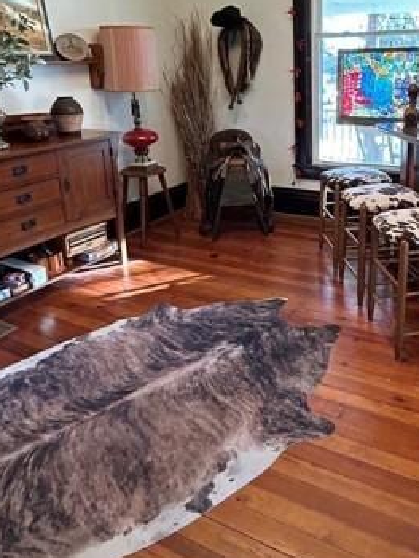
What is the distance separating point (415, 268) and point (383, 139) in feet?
4.59

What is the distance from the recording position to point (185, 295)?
3.02 metres

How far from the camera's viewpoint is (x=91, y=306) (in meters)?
3.01

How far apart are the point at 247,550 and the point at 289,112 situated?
10.9 ft

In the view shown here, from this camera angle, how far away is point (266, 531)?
5.19 ft

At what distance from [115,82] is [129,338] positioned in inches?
75.3

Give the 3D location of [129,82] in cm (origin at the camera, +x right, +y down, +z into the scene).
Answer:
(-56, -145, 340)

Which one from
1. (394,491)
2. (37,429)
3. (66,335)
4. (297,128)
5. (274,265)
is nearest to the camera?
(394,491)

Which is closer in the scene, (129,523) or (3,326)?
(129,523)

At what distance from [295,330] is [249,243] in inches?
54.0

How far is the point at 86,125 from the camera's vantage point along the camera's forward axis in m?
3.76

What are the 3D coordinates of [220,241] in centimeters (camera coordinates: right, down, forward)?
(12, -33, 387)

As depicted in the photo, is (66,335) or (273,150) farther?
(273,150)

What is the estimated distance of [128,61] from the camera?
3349 millimetres

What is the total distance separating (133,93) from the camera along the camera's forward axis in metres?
3.57

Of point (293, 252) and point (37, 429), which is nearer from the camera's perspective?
point (37, 429)

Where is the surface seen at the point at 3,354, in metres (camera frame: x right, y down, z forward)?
(-0.97, 0.33, 2.64)

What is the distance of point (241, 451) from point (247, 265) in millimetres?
1684

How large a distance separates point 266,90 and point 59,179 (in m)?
1.96

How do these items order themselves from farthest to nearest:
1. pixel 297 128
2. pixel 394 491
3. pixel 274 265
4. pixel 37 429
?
pixel 297 128 > pixel 274 265 > pixel 37 429 > pixel 394 491

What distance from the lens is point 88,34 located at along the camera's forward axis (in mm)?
3505

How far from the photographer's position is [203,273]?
3.31m

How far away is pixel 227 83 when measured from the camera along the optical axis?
4057 millimetres
